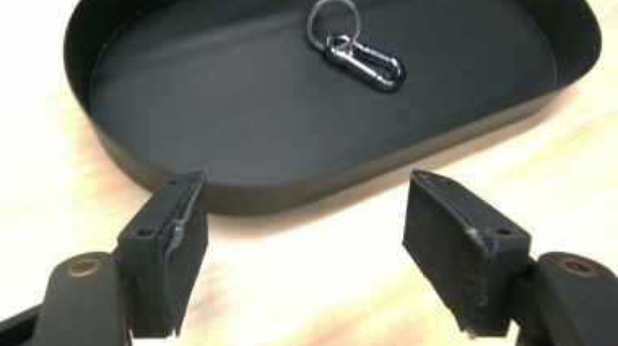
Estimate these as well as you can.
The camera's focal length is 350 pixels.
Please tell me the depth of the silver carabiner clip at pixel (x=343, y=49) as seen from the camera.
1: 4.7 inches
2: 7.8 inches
2
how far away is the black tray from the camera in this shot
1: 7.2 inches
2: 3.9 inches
1
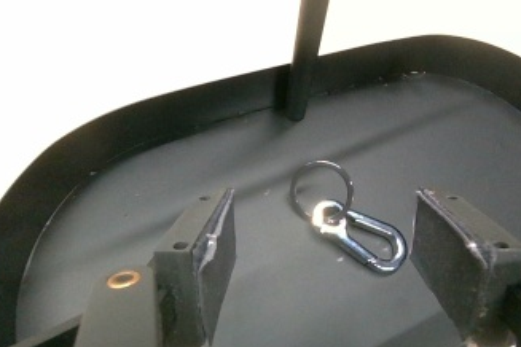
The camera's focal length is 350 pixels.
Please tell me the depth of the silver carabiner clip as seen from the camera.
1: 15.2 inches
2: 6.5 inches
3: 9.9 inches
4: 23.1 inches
2
